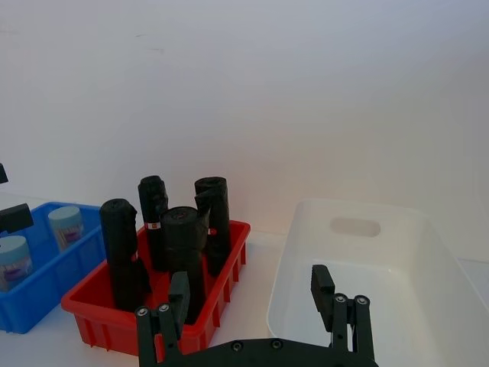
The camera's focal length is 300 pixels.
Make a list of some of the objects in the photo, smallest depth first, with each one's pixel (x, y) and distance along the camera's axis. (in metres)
- black plastic bag roll: [185, 228], 0.334 m
- red plastic basket: [91, 302], 0.384 m
- white plastic bin: [425, 311], 0.392 m
- black plastic bag roll: [129, 277], 0.395 m
- blue plastic basket: [54, 273], 0.426 m
- black plastic bag roll: [212, 193], 0.427 m
- black plastic bag roll: [153, 196], 0.450 m
- clear jar with lid: [66, 222], 0.514 m

